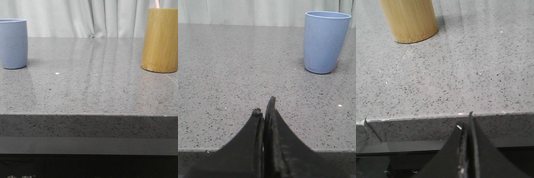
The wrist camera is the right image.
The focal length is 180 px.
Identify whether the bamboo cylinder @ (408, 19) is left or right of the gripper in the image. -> The answer is left.
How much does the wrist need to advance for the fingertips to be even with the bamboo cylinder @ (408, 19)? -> Approximately 19.7 centimeters.
